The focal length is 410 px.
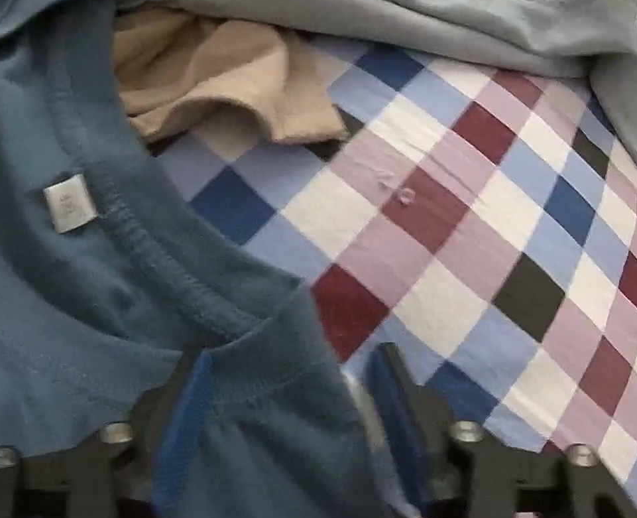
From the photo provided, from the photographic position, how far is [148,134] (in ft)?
0.42

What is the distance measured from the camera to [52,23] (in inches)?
4.54

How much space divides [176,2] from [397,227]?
0.438 feet

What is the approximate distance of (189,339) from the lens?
11.2 centimetres

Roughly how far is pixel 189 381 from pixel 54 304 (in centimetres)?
5.3

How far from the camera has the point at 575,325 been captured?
13.2 centimetres

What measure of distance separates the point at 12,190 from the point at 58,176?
0.02 m

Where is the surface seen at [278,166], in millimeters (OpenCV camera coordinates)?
(-13, -31, 134)

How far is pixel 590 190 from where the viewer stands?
16.0 cm

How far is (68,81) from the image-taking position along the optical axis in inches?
4.67

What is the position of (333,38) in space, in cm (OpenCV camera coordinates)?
(0.8, -9.7, 16.2)

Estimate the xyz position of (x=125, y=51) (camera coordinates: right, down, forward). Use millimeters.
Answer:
(-75, -82, 132)

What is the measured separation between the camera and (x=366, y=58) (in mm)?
161

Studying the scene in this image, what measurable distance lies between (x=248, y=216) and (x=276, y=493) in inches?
3.27

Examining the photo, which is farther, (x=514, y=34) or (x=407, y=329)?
(x=514, y=34)

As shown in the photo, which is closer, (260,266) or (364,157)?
(260,266)

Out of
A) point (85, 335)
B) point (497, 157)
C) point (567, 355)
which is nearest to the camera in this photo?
point (85, 335)

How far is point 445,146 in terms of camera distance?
0.15 meters

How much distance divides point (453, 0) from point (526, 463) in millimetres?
191

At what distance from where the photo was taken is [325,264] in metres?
0.12

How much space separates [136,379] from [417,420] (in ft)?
0.24

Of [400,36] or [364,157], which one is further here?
[400,36]

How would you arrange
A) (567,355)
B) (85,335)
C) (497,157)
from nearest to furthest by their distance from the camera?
(85,335) < (567,355) < (497,157)
